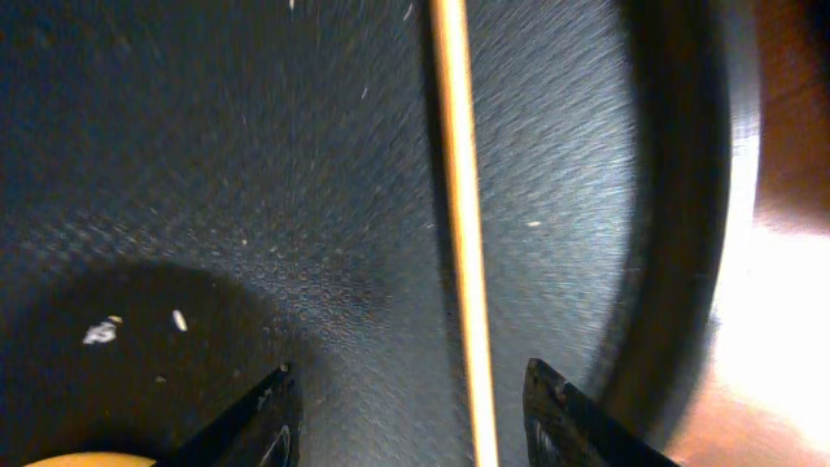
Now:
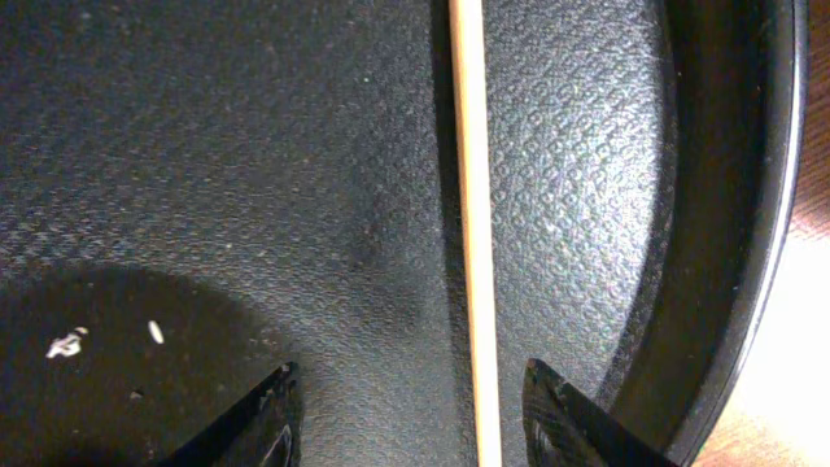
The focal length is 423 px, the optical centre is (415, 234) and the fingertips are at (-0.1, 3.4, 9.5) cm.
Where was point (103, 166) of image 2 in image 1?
[136, 173]
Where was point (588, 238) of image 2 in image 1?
[569, 232]
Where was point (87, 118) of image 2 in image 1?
[123, 131]
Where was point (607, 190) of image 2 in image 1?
[587, 187]
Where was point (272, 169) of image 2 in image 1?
[283, 172]
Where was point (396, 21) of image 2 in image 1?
[390, 41]
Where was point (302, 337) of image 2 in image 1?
[310, 326]
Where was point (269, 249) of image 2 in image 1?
[280, 245]
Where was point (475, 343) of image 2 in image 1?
[469, 334]
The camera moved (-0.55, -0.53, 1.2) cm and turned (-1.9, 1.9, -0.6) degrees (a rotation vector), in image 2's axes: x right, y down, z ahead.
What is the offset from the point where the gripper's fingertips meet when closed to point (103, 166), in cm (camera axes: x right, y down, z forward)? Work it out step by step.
Same point in image 1: (136, 173)
Lens distortion: small
With the camera's turn undone = (136, 173) rotated by (1.9, -1.9, 0.6) degrees = (115, 154)
Parallax in x = 115 - 103 = 12 px
Pixels from centre = 115 - 415 = -300 px
Depth = (focal length * move right - pixels from centre * move ahead) / parallax = (423 * (-0.55) - (-300) * 1.2) / 12 = (-232.65 - (-360)) / 12 = 127.35 / 12 = 10.6 cm
Right of the camera ~ -8.0 cm
Down from the camera ~ -1.7 cm
From the fingertips = (right, down, depth) - fingertips = (-8.0, -1.7, 10.6) - (-0.1, 3.4, 9.5) = (-7.9, -5.1, 1.1) cm
Would the fingertips close on that exact spot? no
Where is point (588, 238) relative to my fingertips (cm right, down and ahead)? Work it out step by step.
Same point in image 1: (569, 232)
Lens distortion: small
With the camera's turn undone = (569, 232) rotated by (1.9, -1.9, 0.6) degrees = (553, 220)
Parallax in x = 553 - 588 = -35 px
Pixels from centre = 553 - 415 = 138 px
Depth = (focal length * move right - pixels from centre * move ahead) / parallax = (423 * (-0.55) - 138 * 1.2) / (-35) = (-232.65 - 165.6) / (-35) = -398.25 / (-35) = 11.4 cm
Right of the camera = (x - centre x) * depth / focal length = (588 - 415) * 11.4 / 423 = 4.7 cm
Down from the camera = (y - centre y) * depth / focal length = (238 - 234) * 11.4 / 423 = 0.1 cm
From the fingertips = (right, down, depth) - fingertips = (4.7, 0.1, 11.4) - (-0.1, 3.4, 9.5) = (4.8, -3.3, 1.9) cm
Would the fingertips close on that exact spot? no
